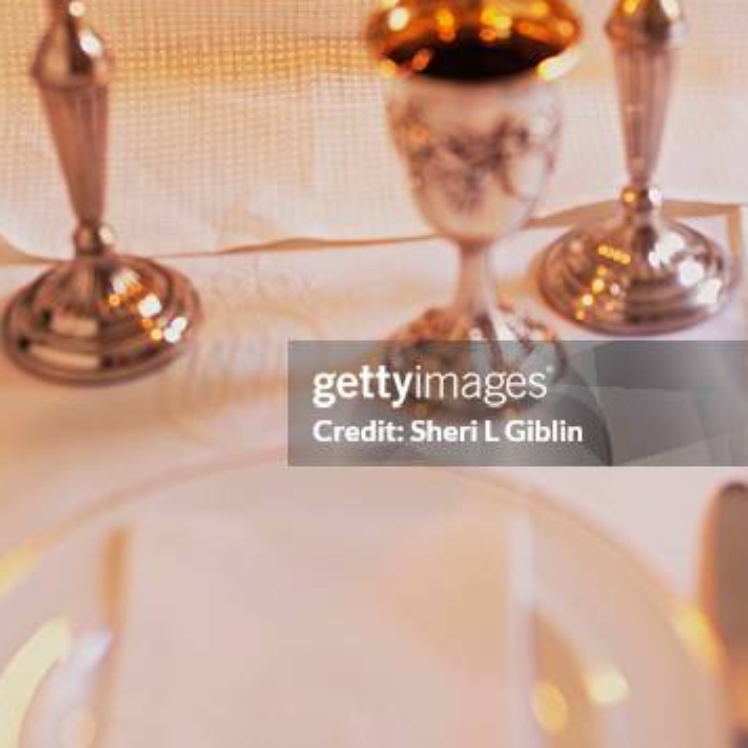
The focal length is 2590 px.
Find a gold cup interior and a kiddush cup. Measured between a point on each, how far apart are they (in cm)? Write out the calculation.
Gold cup interior: pixel (473, 24), depth ≈ 92.7 cm
Kiddush cup: pixel (475, 135), depth ≈ 89.3 cm
Gap in the image plane ≈ 4.1 cm
Depth gap = 92.7 − 89.3 = 3.4 cm
Total distance = √(gap in the image plane² + depth gap²) = √(4.1² + 3.4²) = 5.3 cm
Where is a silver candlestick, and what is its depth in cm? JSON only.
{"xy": [97, 280], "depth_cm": 103.7}
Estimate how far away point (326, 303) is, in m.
1.04
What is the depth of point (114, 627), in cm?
85.7
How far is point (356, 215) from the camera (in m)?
1.10
